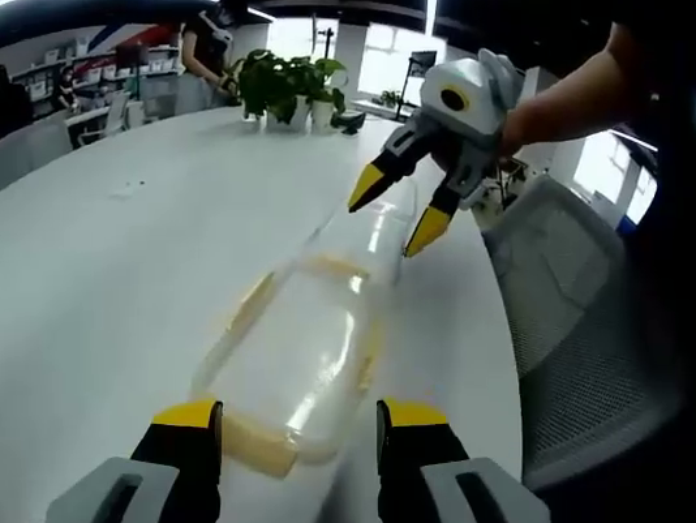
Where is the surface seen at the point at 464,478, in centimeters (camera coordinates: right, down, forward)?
(3.3, 5.4, 5.0)

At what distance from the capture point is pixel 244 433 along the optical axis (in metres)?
0.14

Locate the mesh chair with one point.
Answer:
(581,348)

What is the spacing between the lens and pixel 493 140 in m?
0.21

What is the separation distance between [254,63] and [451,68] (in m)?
0.73

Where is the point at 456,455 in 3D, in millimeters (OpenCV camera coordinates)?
(35, 57, 63)

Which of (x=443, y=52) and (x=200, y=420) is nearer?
(x=200, y=420)

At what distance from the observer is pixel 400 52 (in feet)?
14.34

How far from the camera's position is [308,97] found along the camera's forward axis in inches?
30.21

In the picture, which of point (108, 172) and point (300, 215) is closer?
point (300, 215)

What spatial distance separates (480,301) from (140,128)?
1.20 metres

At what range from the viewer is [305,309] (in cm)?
23.4

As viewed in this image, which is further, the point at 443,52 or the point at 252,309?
the point at 443,52

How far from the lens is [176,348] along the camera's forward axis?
17.0cm

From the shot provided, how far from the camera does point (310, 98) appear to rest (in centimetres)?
77.5

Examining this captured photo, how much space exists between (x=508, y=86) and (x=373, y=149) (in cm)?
66.1

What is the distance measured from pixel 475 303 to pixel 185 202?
0.40 m

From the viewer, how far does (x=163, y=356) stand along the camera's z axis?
161 millimetres

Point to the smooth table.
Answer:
(73, 270)
